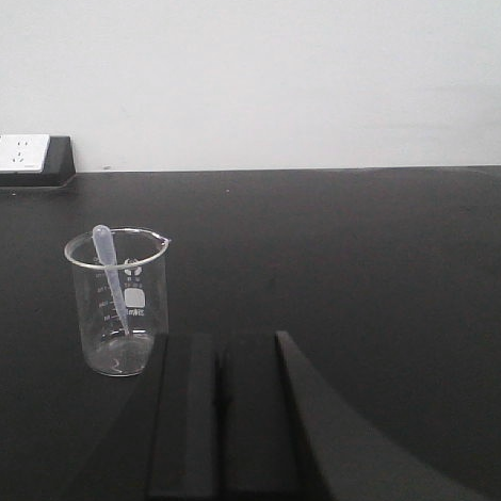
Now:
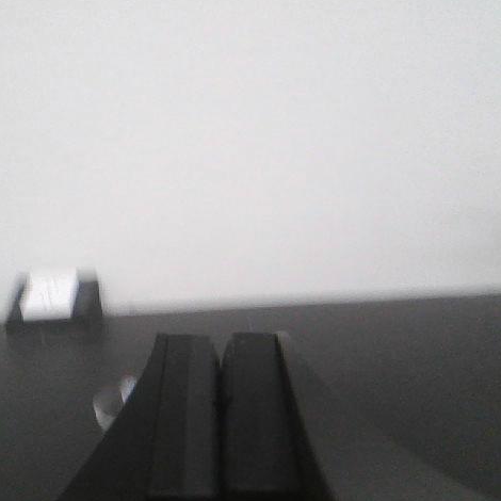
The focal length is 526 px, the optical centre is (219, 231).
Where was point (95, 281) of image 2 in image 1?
[67, 135]
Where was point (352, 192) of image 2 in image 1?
[345, 51]
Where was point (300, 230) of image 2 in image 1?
[286, 92]
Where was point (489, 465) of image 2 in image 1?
[453, 321]
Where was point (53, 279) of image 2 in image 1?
[22, 130]
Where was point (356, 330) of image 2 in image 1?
[334, 197]
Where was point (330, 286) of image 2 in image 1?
[312, 153]
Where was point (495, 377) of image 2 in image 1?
[467, 244]
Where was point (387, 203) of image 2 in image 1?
[381, 66]
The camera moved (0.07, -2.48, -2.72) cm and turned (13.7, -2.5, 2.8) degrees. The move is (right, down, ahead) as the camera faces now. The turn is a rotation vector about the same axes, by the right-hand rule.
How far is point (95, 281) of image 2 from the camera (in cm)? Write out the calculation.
In image 1: (67, 135)
Lens distortion: small
Corrected for the turn = (67, 135) rotated by (-13.7, 2.5, -2.8) degrees = (92, 269)
Disparity in y = 269 - 281 = -12 px
Pixels from centre = 269 - 231 = 38 px
Depth = (focal length · move down - pixels from centre · move ahead) / disparity = (526 · (-2.48) - 38 · (-2.72)) / (-12) = (-1304.48 - (-103.36)) / (-12) = -1201.12 / (-12) = 100.1 cm
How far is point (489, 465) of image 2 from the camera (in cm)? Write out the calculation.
In image 1: (453, 321)
Lens distortion: small
Corrected for the turn = (453, 321) rotated by (-13.7, 2.5, -2.8) degrees = (507, 449)
Disparity in x = 507 - 489 = 18 px
Pixels from centre = 507 - 219 = 288 px
Depth = (focal length · move right - pixels from centre · move ahead) / disparity = (526 · 0.07 - 288 · (-2.72)) / 18 = (36.82 - (-783.36)) / 18 = 820.18 / 18 = 45.6 cm
